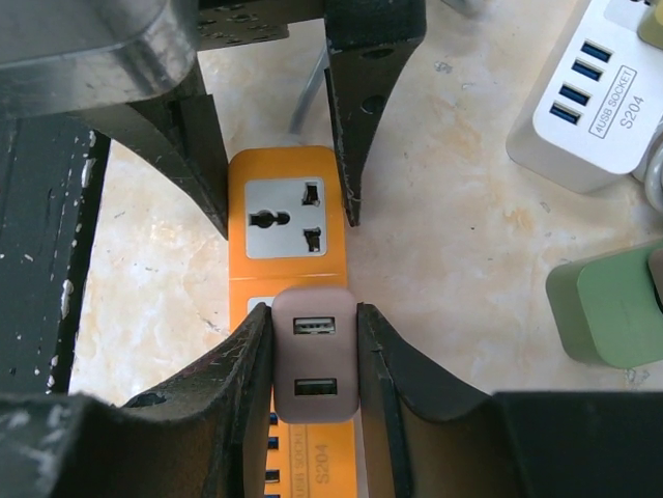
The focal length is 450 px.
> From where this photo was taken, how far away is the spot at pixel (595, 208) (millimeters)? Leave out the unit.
214
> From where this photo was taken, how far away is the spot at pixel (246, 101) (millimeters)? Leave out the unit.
228
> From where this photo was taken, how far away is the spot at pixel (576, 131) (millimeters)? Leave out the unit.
187
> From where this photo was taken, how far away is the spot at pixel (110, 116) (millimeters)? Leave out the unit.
123
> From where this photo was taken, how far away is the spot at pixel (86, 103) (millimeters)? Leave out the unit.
56
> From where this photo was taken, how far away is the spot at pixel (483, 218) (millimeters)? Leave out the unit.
216
